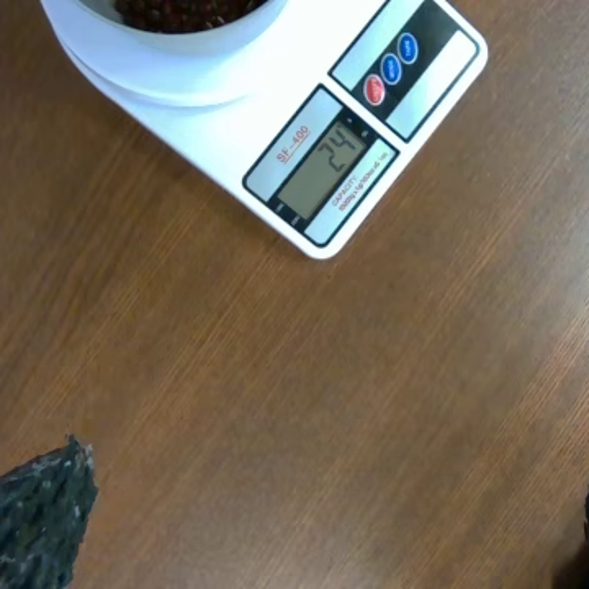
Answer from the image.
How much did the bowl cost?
I can't tell the bowl's price from the photo.
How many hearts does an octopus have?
Three hearts
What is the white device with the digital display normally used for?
Weighing food or ingredients
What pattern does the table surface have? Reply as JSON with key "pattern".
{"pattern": "wood grain"}
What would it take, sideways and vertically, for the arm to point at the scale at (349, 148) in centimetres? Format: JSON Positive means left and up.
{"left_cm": 0.0, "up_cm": 1.8}
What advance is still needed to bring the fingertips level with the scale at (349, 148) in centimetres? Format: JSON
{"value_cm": 21.8}
